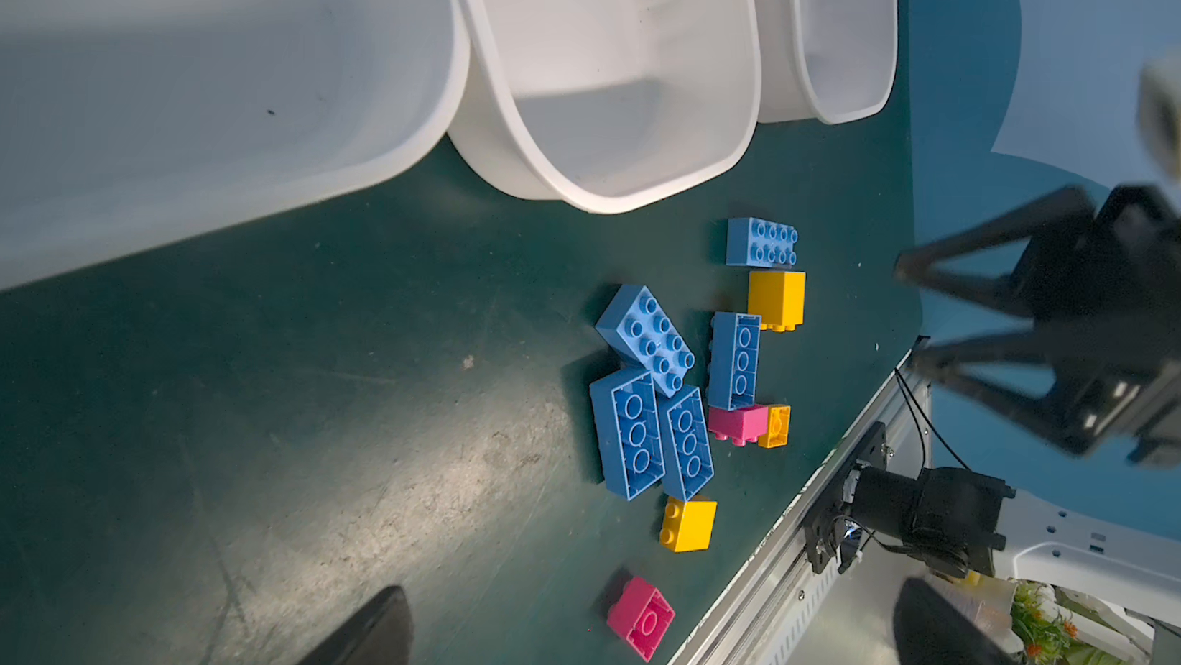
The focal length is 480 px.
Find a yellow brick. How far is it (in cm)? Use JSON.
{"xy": [777, 286], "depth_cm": 36.7}
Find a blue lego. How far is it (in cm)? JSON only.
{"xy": [633, 325], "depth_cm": 27.0}
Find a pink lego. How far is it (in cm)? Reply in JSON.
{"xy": [638, 618], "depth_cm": 29.9}
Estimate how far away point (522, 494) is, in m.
0.250
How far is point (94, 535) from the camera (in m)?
0.144
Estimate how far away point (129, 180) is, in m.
0.141
